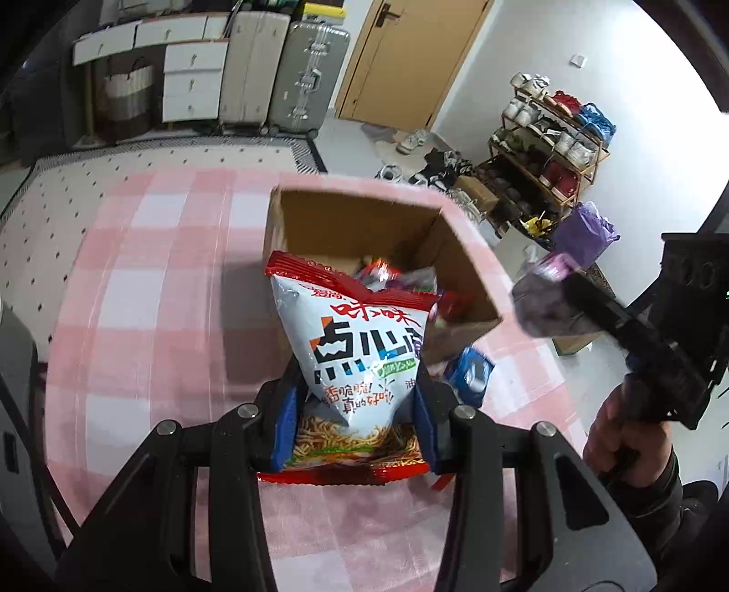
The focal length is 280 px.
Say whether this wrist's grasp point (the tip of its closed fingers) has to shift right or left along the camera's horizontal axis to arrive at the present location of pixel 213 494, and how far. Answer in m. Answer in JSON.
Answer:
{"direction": "left", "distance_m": 0.033}

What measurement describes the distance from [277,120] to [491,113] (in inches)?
84.64

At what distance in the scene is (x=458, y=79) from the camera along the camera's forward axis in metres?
2.621

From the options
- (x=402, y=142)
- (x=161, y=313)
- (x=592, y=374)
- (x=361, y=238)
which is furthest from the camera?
(x=402, y=142)

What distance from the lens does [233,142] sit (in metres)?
1.717

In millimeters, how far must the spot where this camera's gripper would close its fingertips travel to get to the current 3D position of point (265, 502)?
214

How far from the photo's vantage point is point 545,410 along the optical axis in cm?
38.1

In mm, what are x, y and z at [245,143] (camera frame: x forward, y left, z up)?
(1755, 821, 1047)

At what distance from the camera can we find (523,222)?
146.6 centimetres

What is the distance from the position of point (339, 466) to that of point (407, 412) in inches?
1.36

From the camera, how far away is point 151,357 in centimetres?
25.6

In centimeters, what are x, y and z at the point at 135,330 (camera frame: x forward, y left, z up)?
(26.4, 27.5, -5.5)

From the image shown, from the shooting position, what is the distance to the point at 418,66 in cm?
242.3

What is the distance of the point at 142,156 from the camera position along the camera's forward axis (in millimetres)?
1335

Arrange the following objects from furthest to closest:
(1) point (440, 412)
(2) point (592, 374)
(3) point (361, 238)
(2) point (592, 374), (3) point (361, 238), (1) point (440, 412)

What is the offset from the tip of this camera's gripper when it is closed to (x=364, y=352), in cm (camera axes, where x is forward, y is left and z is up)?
(-3.4, -0.2, 1.1)

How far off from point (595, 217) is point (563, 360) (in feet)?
3.174

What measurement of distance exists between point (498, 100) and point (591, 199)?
1461mm

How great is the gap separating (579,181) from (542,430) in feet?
7.063

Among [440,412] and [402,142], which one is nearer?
[440,412]

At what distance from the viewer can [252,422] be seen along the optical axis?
0.071m

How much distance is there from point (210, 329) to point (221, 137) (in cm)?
201.8

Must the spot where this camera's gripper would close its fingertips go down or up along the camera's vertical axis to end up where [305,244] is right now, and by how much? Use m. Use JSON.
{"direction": "up", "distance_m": 0.093}

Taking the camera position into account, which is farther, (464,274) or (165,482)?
(464,274)

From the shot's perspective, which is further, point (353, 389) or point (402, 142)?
point (402, 142)

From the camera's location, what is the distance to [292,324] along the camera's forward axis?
4.00 inches

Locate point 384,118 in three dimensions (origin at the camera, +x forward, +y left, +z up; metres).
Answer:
(2.901, -0.311, 1.988)
